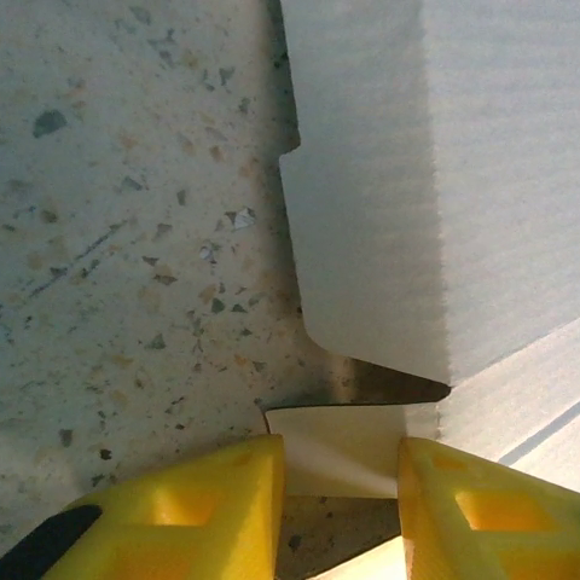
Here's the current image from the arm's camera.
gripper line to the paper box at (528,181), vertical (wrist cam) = up: 50 mm
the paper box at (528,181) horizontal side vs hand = right
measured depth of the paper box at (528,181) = 93 mm
